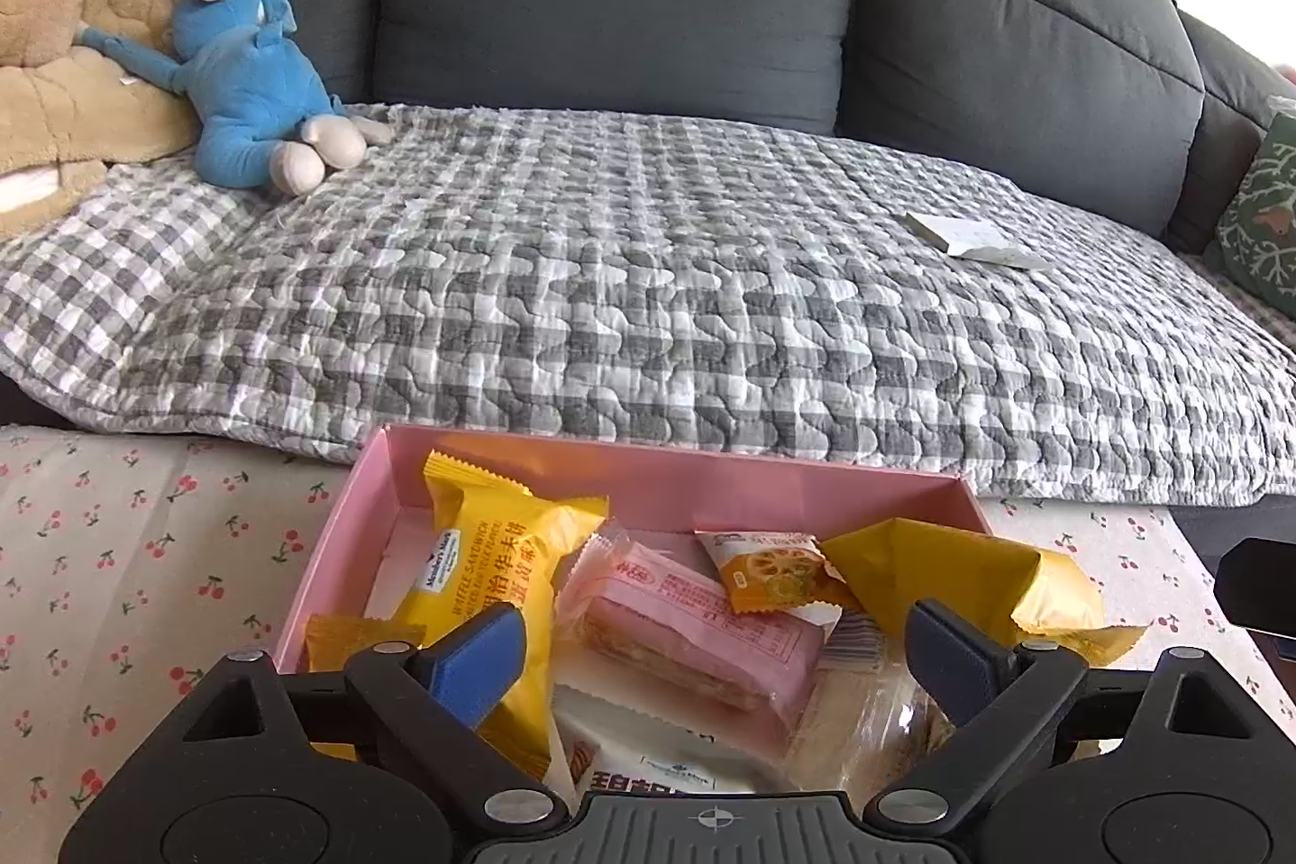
Input: Towing the yellow pack at (503, 539) and the blue plush toy away from the lens together, is the blue plush toy the trailing one?
Output: No.
Input: If this photo were mirrored by mistake, on which side of the yellow pack at (503, 539) would the blue plush toy appear, left or right?
Output: Right.
Input: To give the blue plush toy more sideways clearance from the pink wafer pack at (638, 607), which way should the blue plush toy be slid in the image, left or right?
Output: Left.
Input: If the yellow pack at (503, 539) and the blue plush toy swapped places, would the yellow pack at (503, 539) look bigger to the camera afterward?
Output: No.
Input: Taking image rows numbered from the bottom, is the row of the blue plush toy minus the row of the pink wafer pack at (638, 607) positive or negative?
Output: Positive.
